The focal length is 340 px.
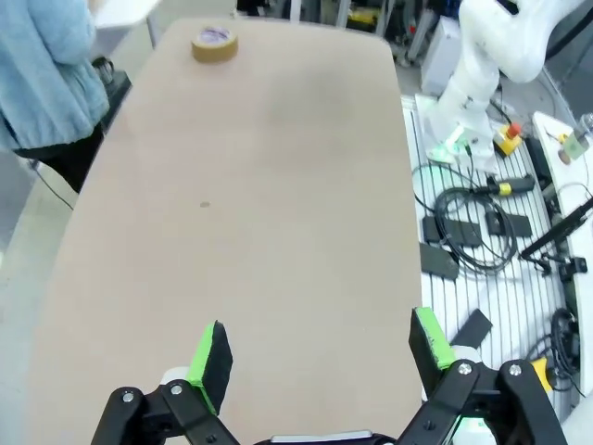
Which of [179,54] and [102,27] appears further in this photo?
[102,27]

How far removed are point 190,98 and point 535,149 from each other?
1.19 meters

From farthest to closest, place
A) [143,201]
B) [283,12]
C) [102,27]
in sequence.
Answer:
[283,12]
[102,27]
[143,201]

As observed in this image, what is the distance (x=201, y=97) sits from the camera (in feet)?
2.09

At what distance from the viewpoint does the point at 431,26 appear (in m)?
1.92

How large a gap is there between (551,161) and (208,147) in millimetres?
955

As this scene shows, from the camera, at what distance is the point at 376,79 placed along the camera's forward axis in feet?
2.35

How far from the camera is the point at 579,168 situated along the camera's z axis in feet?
2.60

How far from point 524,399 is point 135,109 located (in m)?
0.73

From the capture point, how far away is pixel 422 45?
206.1 cm

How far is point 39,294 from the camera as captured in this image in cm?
122.9

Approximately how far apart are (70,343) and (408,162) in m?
0.66

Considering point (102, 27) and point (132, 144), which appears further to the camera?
point (102, 27)

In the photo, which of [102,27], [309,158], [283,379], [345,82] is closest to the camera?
[283,379]

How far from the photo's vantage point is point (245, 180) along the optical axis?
55.5 cm

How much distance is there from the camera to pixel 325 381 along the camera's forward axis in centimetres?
42.3

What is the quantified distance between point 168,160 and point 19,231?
1.47 metres

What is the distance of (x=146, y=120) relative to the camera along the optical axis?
599 mm

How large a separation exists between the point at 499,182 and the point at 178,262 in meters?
0.77

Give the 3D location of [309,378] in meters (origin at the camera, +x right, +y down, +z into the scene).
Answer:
(0.019, 0.205, 0.423)

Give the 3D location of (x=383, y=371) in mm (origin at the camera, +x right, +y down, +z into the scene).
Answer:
(125, 204, 435)

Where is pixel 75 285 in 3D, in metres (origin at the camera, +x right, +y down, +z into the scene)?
(-0.344, 0.091, 0.443)
